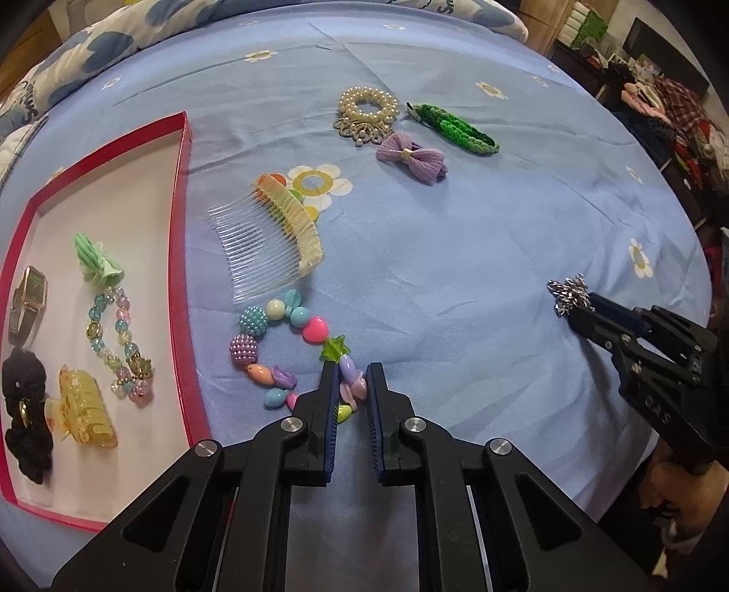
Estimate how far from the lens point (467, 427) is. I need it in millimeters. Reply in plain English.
The z-distance from the camera to point (467, 427) is 113 mm.

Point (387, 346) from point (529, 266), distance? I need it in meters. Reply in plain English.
The straight-line distance between point (387, 346) and point (529, 266) is 0.113 m.

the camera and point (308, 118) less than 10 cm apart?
nope

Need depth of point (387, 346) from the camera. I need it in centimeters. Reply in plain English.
From the lens, point (387, 346) is about 12.8 cm away.

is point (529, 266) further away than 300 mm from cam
nope

